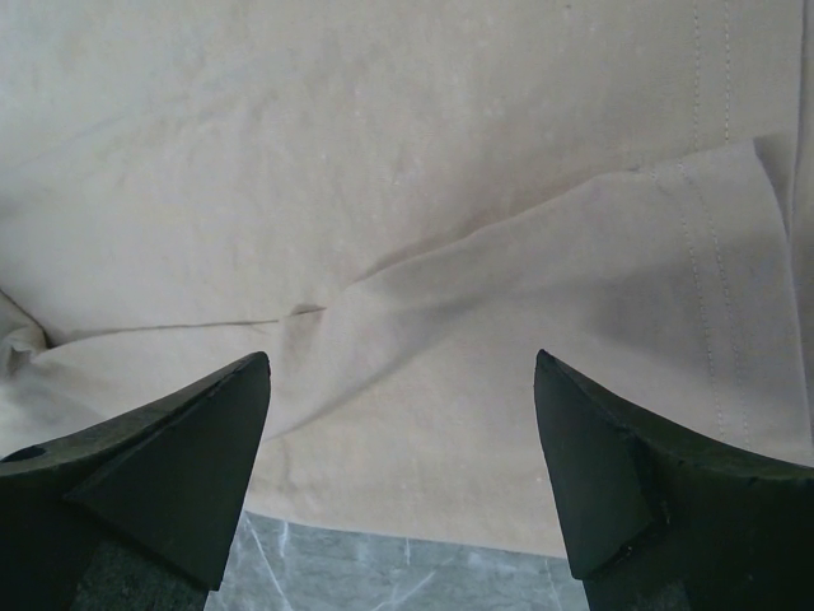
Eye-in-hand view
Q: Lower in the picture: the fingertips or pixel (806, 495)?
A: pixel (806, 495)
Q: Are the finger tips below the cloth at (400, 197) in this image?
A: yes
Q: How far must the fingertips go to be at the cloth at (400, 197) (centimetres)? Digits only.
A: 6.6
